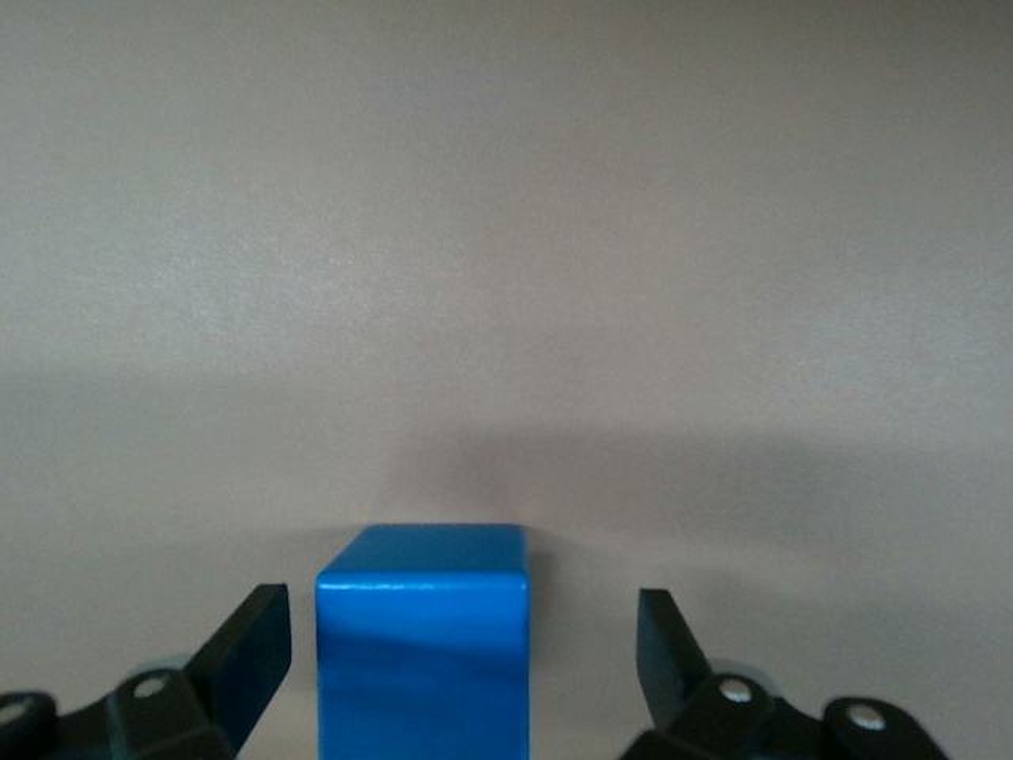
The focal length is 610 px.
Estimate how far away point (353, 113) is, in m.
0.18
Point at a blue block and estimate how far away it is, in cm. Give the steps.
Position in the image: (423, 605)
Endpoints: (317, 642), (527, 642)
Size in the image = 527 - 317 = 210 px
Actual size ≈ 4.9 cm
Distance = focal length × actual size / size in the image = 610 × 4.9 / 210 = 14.2 cm
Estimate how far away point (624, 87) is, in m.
0.18
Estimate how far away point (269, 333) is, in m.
0.18
